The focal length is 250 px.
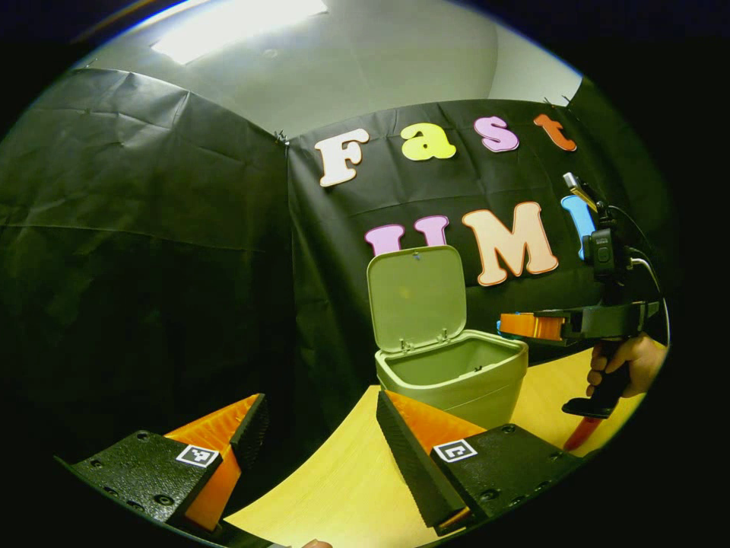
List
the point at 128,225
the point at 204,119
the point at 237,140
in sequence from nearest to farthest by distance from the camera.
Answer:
the point at 128,225 → the point at 204,119 → the point at 237,140

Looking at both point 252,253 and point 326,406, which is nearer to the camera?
point 252,253

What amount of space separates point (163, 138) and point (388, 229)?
826 millimetres

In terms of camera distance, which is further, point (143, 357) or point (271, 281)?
point (271, 281)

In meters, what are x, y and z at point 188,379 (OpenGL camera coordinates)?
(-0.425, -0.307, -0.426)

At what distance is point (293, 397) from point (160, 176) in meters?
1.042

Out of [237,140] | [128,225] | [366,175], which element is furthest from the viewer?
[366,175]

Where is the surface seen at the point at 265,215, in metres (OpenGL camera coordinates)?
(-0.371, 0.259, -0.833)

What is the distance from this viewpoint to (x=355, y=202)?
3.056 feet

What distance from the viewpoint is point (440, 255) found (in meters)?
0.428

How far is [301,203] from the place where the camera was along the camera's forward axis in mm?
1005

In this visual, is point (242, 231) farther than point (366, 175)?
No

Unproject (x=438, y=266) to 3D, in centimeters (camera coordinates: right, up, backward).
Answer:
(13.6, 1.5, -42.9)

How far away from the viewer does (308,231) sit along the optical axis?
0.995 meters

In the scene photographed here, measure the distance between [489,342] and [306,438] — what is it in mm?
1053

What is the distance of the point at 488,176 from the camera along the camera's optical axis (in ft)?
2.569

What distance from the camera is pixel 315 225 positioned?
98.3 cm

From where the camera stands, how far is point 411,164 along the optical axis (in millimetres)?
872

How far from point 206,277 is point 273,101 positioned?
1.984m

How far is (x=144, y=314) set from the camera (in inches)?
13.55

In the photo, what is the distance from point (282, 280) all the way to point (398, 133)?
2.886 ft

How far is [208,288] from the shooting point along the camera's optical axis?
0.541m

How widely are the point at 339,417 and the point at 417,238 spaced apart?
103.7 centimetres
